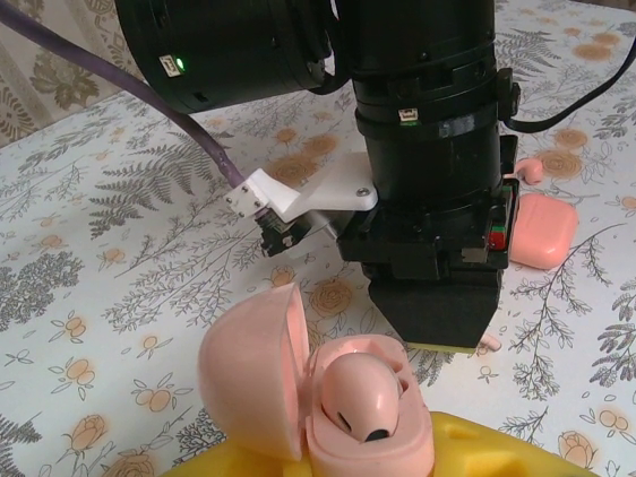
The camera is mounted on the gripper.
Which way across the photo must the tiny pink earbud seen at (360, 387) be dragged so that it reaches the pink charging case seen at (260, 379)? Answer right or left.
left
Is the tiny pink earbud too wide to be grasped by fingers that can open only to 30 mm? Reply YES or NO.
NO.
